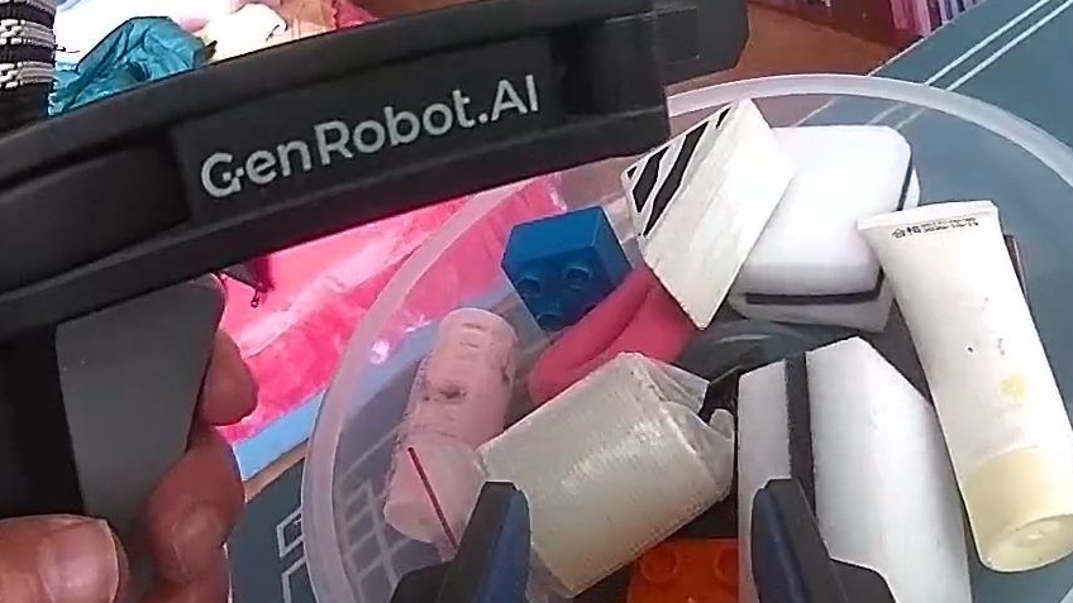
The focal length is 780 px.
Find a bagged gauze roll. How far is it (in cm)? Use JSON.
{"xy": [620, 463], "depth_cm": 14.3}
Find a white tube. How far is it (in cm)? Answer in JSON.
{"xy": [1007, 429], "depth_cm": 12.6}
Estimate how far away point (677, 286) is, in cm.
18.5
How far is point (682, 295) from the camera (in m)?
0.187
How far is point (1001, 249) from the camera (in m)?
0.166
